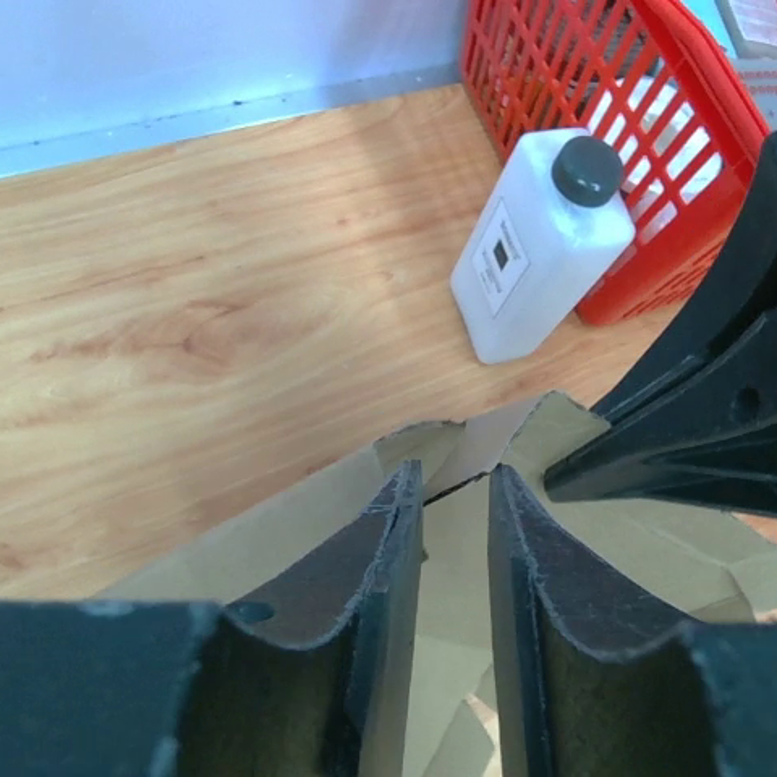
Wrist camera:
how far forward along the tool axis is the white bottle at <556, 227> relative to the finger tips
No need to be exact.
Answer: 213 millimetres
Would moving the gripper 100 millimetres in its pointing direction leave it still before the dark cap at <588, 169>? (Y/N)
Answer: Y
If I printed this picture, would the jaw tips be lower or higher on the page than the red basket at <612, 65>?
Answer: lower
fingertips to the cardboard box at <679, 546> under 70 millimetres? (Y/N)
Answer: N
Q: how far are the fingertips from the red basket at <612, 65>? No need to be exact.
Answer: 324 millimetres
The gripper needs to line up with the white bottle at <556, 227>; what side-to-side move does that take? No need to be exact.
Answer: 49 millimetres right
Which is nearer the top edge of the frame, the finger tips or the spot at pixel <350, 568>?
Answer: the finger tips
